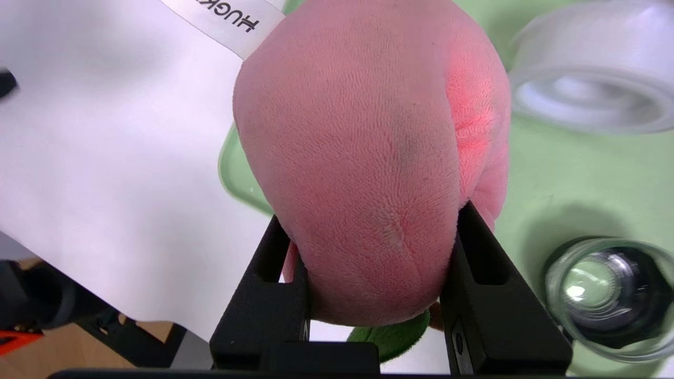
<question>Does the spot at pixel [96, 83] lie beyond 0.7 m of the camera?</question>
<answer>No</answer>
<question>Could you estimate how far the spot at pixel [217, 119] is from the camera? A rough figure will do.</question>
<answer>0.34 m</answer>
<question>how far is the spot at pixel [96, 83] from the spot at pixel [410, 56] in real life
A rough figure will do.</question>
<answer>0.42 m</answer>
